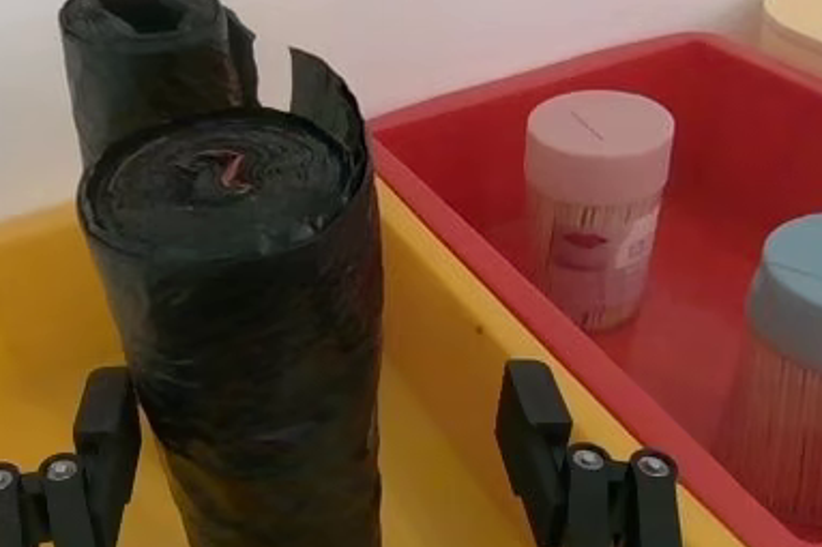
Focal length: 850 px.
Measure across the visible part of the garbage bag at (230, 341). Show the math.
True size ≈ 4.5 cm
Endpoints: (131, 372), (381, 294)
Size in pixels = √((381 - 131)² + (372 - 294)²) = 262 px
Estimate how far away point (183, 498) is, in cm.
16.9
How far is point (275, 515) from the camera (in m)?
0.159
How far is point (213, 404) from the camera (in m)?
0.140
